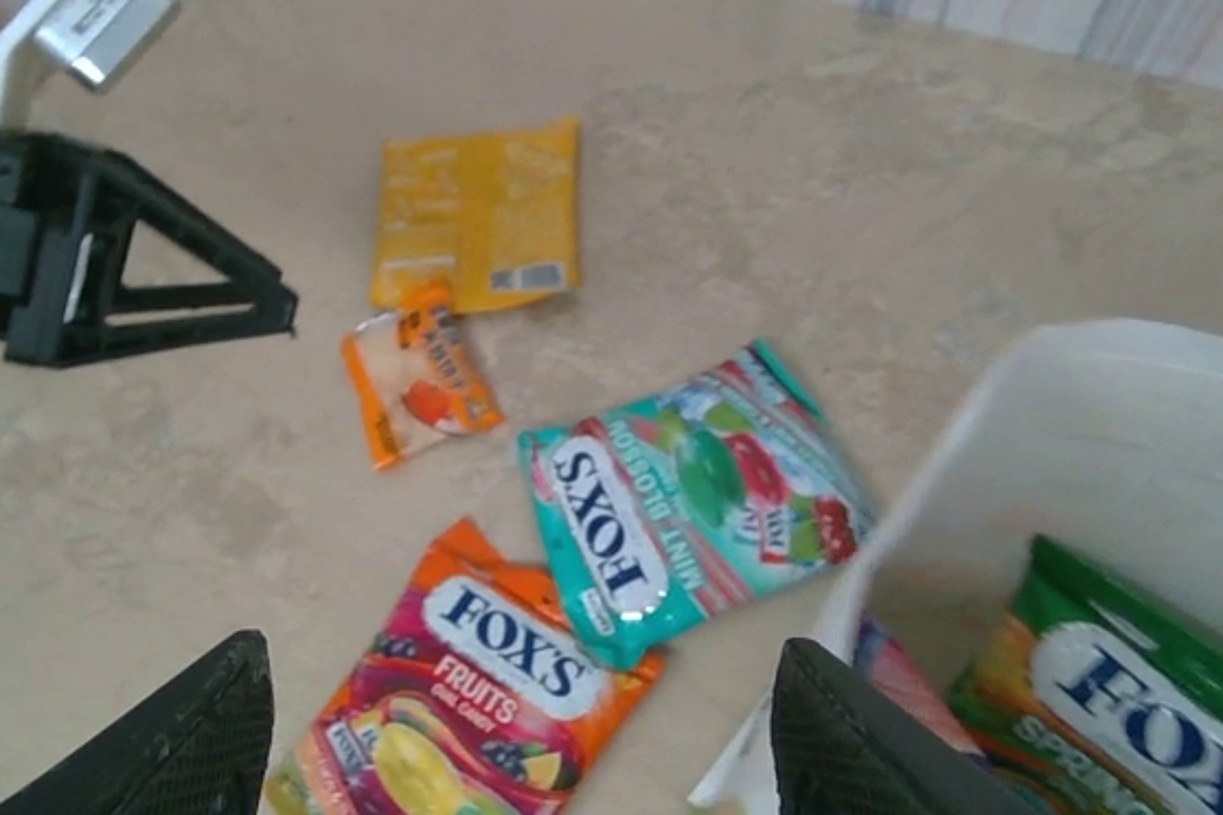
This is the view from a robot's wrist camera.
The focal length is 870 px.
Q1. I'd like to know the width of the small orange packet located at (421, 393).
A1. That'd be about 2.7 inches.

